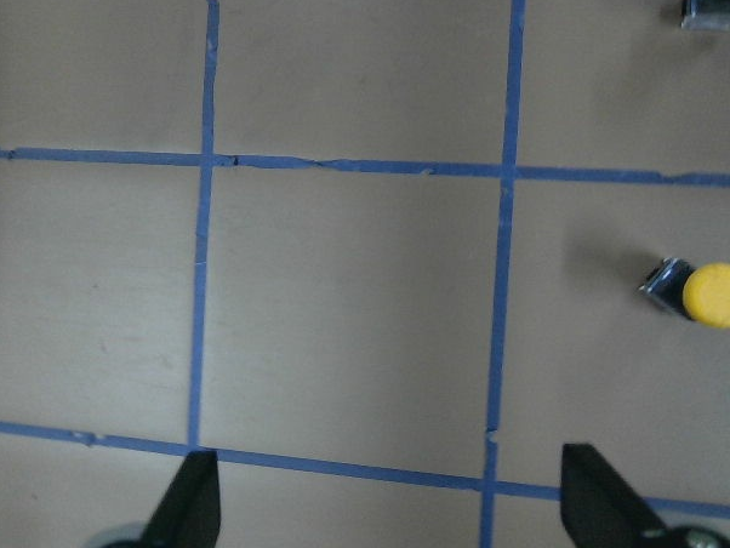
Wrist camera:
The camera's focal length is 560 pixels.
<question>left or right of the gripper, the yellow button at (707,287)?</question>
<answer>Right, I think.</answer>
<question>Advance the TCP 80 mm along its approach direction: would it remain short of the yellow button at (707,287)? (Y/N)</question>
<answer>Y</answer>
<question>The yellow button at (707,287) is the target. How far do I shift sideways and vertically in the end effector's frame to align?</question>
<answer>Shift 202 mm to the right and 24 mm up.</answer>
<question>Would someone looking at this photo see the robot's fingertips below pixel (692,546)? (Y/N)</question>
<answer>N.</answer>
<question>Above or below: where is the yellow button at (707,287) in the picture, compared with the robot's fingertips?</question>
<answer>In the picture, the yellow button at (707,287) is above the robot's fingertips.</answer>
